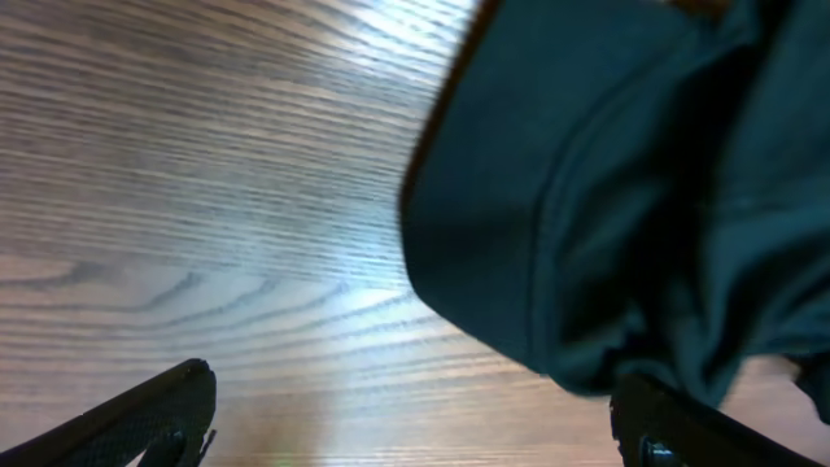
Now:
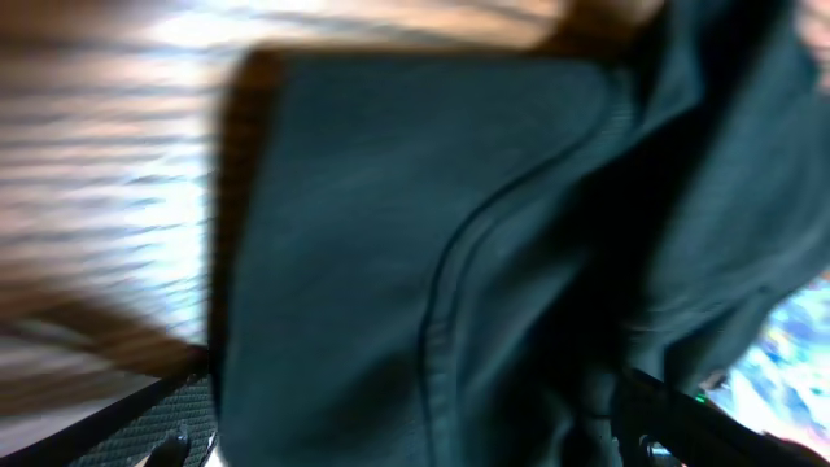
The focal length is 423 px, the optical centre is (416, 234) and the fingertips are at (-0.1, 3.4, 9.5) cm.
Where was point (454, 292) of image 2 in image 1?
[569, 171]
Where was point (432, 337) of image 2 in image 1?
[548, 200]
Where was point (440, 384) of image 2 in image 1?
[546, 233]
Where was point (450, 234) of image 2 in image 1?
[573, 122]
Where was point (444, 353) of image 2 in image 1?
[554, 214]
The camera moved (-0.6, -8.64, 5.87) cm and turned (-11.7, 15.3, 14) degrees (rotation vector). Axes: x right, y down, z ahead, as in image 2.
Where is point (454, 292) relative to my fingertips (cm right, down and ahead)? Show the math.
In image 1: (569, 171)
Lens distortion: small
Corrected for the turn = (569, 171) rotated by (11.7, -15.3, -14) degrees = (426, 63)
Shift in y = 63 − 292 = -229 px
Pixels from centre = 63 − 234 = -171 px
Depth = (focal length × move down − pixels from centre × move ahead) / shift = (423 × (-8.64) − (-171) × 5.87) / (-229) = (-3654.72 − (-1003.77)) / (-229) = -2650.95 / (-229) = 11.6 cm
Right of the camera = (x − centre x) × depth / focal length = (454 − 416) × 11.6 / 423 = 1.0 cm
Down from the camera = (y − centre y) × depth / focal length = (292 − 234) × 11.6 / 423 = 1.6 cm
From the fingertips = (right, down, depth) − fingertips = (1.0, 1.6, 11.6) − (-0.1, 3.4, 9.5) = (1.1, -1.8, 2.1) cm
Would the fingertips close on that exact spot? no
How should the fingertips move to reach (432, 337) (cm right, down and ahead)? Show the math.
In image 1: (548, 200)
Lens distortion: small
Corrected for the turn = (548, 200) rotated by (11.7, -15.3, -14) degrees = (412, 96)
Shift in y = 96 − 337 = -241 px
Pixels from centre = 96 − 234 = -138 px
Depth = (focal length × move down − pixels from centre × move ahead) / shift = (423 × (-8.64) − (-138) × 5.87) / (-241) = (-3654.72 − (-810.06)) / (-241) = -2844.66 / (-241) = 11.8 cm
Right of the camera = (x − centre x) × depth / focal length = (432 − 416) × 11.8 / 423 = 0.4 cm
Down from the camera = (y − centre y) × depth / focal length = (337 − 234) × 11.8 / 423 = 2.9 cm
From the fingertips = (right, down, depth) − fingertips = (0.4, 2.9, 11.8) − (-0.1, 3.4, 9.5) = (0.5, -0.5, 2.3) cm
Would the fingertips close on that exact spot? no
